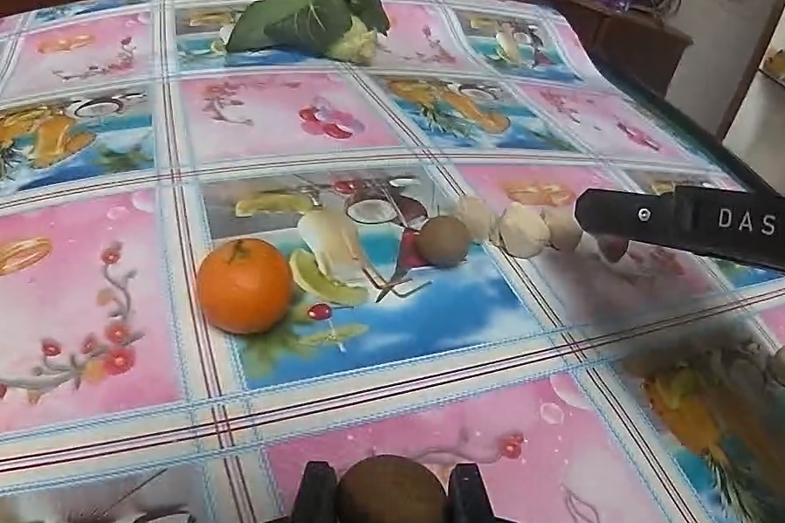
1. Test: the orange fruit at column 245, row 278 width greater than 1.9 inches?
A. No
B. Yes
A.
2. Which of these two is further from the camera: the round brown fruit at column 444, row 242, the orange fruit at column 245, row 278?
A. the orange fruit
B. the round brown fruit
B.
